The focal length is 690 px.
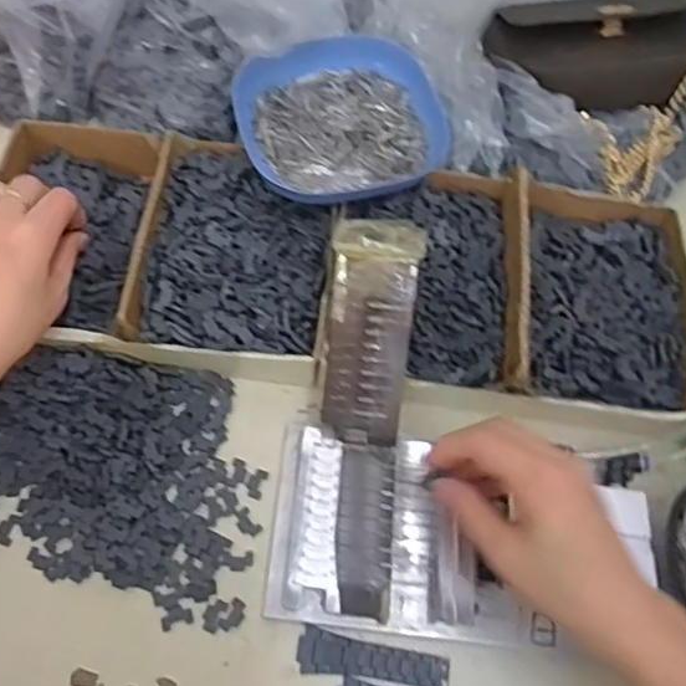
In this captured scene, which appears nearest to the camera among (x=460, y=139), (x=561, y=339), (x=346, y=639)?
(x=346, y=639)

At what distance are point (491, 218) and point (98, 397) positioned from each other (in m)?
0.30

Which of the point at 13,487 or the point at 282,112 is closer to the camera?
the point at 13,487

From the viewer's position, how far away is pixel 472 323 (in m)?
0.47

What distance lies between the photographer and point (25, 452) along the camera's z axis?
0.42 meters

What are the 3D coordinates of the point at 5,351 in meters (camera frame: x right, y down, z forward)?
(-0.177, 0.004, 0.356)

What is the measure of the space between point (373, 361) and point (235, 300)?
3.97 inches

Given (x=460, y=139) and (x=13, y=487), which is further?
(x=460, y=139)

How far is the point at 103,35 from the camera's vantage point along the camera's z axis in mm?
505

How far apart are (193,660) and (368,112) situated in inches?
14.94

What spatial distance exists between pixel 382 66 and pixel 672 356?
292 millimetres

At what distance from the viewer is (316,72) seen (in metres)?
0.52

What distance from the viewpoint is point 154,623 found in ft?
1.30

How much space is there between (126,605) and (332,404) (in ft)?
0.55

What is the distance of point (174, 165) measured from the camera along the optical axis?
482 mm

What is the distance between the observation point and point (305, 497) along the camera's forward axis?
416 millimetres

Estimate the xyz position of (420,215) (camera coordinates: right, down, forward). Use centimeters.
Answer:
(5.6, -9.2, 50.0)

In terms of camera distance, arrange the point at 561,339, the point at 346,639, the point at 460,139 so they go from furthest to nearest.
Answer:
1. the point at 460,139
2. the point at 561,339
3. the point at 346,639

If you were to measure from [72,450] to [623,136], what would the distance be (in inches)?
18.32

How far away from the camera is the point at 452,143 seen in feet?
1.68

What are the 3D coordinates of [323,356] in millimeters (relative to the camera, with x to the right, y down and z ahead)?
(-12, 8, 433)

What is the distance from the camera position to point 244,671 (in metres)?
0.39

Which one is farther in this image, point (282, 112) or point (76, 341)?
point (282, 112)
